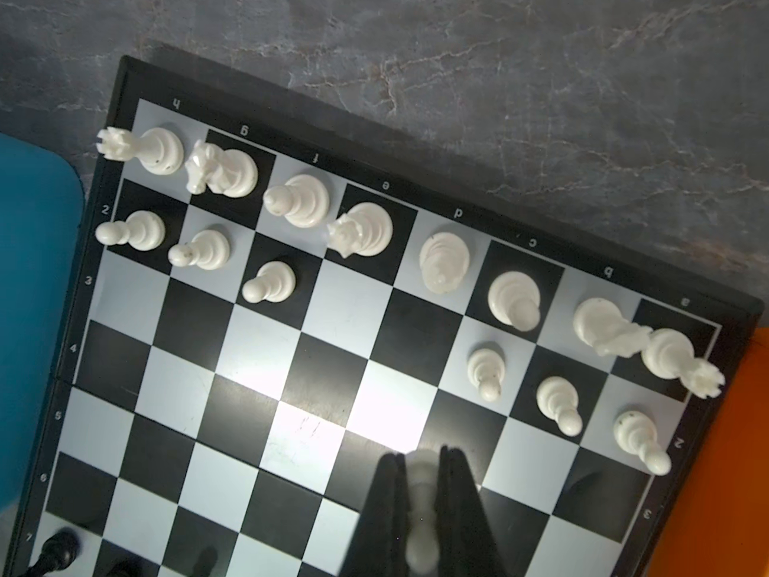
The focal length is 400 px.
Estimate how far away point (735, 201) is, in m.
0.166
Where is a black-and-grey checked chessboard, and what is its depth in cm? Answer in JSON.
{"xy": [229, 412], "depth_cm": 17.8}
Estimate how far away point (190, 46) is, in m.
0.181
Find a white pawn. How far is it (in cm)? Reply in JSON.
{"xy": [138, 233], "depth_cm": 16.5}
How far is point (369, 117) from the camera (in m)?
0.177
